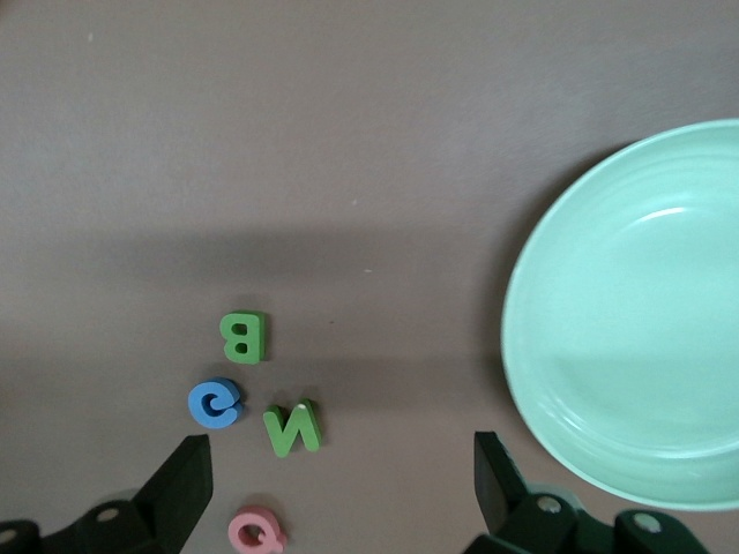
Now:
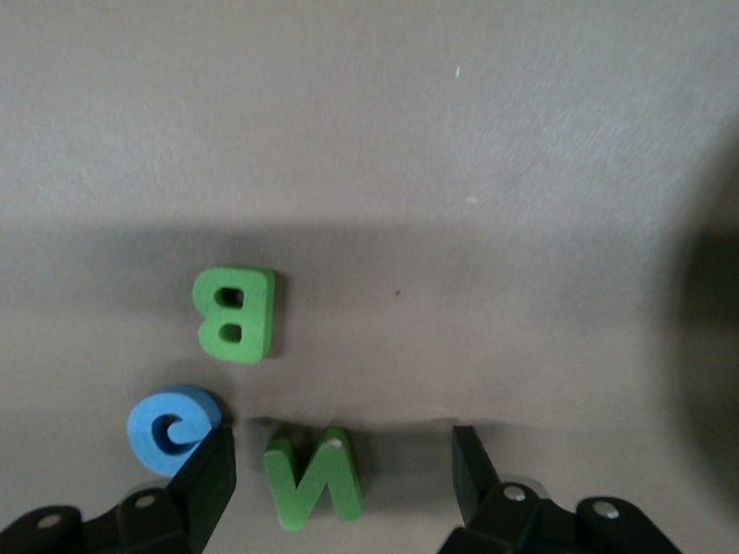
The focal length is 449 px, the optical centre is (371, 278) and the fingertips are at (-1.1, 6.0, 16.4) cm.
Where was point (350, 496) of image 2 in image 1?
[312, 436]
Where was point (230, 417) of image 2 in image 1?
[244, 394]
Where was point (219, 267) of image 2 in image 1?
[233, 312]
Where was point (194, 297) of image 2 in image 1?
[220, 329]
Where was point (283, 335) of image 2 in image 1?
[270, 347]
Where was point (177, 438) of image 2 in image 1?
[215, 406]
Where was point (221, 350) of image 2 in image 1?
[236, 357]
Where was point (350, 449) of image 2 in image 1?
[311, 409]
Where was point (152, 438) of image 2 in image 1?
[202, 407]
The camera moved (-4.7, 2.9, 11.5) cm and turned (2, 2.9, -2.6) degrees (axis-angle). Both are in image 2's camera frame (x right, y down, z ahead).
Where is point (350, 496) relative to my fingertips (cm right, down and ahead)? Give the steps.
Match in image 1: (312, 436)
Lens distortion: small
With the camera's turn undone = (312, 436) rotated by (-2, -2.9, 2.6) degrees = (280, 452)
Disparity in x = 280 - 350 = -70 px
Pixels from centre = 280 - 371 = -91 px
Depth = (focal length * move right - pixels from centre * move ahead) / disparity = (449 * (-4.7) - (-91) * 11.5) / (-70) = (-2110.3 - (-1046.5)) / (-70) = -1063.8 / (-70) = 15.2 cm
Right of the camera = (x - centre x) * depth / focal length = (350 - 371) * 15.2 / 449 = -0.7 cm
Down from the camera = (y - centre y) * depth / focal length = (496 - 278) * 15.2 / 449 = 7.4 cm
From the fingertips = (right, down, depth) - fingertips = (-0.7, 7.4, 15.2) - (-1.1, 6.0, 16.4) = (0.4, 1.4, -1.2) cm
Would closing now pinch that exact spot? maybe
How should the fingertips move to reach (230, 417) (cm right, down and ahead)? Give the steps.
Match in image 1: (244, 394)
Lens distortion: small
With the camera's turn undone = (244, 394) rotated by (-2, -2.9, 2.6) degrees = (212, 406)
Disparity in x = 212 - 230 = -18 px
Pixels from centre = 212 - 371 = -159 px
Depth = (focal length * move right - pixels from centre * move ahead) / disparity = (449 * (-4.7) - (-159) * 11.5) / (-18) = (-2110.3 - (-1828.5)) / (-18) = -281.8 / (-18) = 15.7 cm
Right of the camera = (x - centre x) * depth / focal length = (230 - 371) * 15.7 / 449 = -4.9 cm
Down from the camera = (y - centre y) * depth / focal length = (417 - 278) * 15.7 / 449 = 4.9 cm
From the fingertips = (right, down, depth) - fingertips = (-4.9, 4.9, 15.7) - (-1.1, 6.0, 16.4) = (-3.8, -1.1, -0.7) cm
Would closing now pinch that exact spot? maybe
